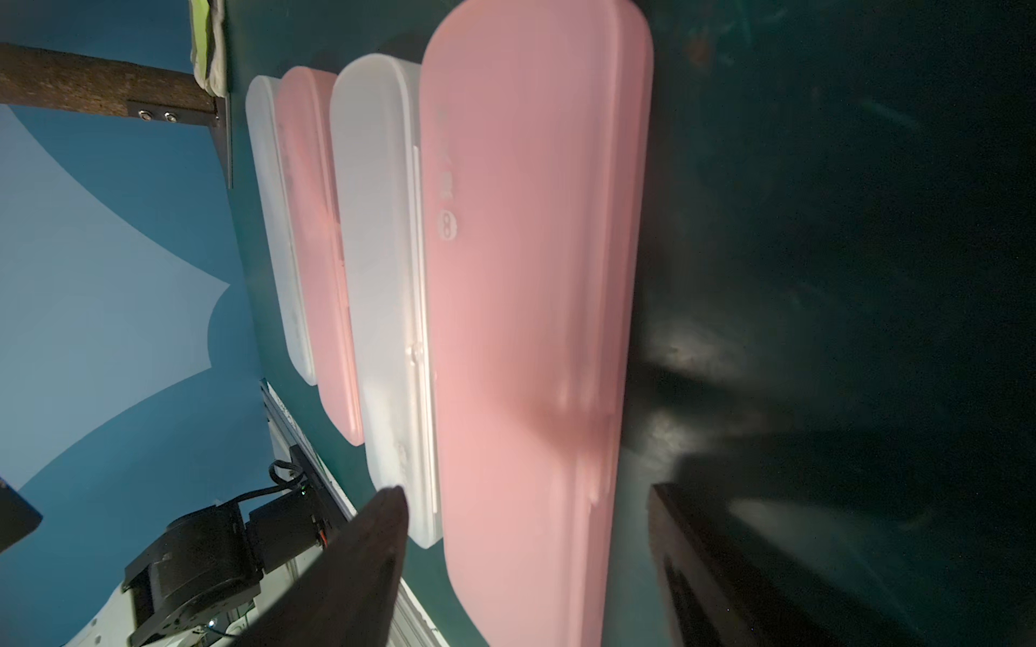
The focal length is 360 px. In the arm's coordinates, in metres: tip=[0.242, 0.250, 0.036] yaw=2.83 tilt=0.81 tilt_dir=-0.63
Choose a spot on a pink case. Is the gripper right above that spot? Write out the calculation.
Pink case: pixel (534, 70)
Going straight down, the gripper lands at: (565, 490)
Gap right in the picture ≈ -0.013 m
Gap up in the picture ≈ 0.102 m
Picture right, in the arm's axes = (cos(yaw), sin(yaw)) = (cos(2.83), sin(2.83)) = (-0.952, 0.307)
Picture up, in the arm's axes = (-sin(yaw), cos(yaw)) = (-0.307, -0.952)
Move = gap right * picture right + gap up * picture up = -0.013 * (-0.952, 0.307) + 0.102 * (-0.307, -0.952) = (-0.019, -0.101) m
New position = tip + move = (0.242, 0.250) + (-0.019, -0.101) = (0.223, 0.149) m
Distance to move = sqrt((-0.019)^2 + (-0.101)^2) = 0.103 m
Lined up (within 0.02 m)? 0.103 >= 0.02, so no
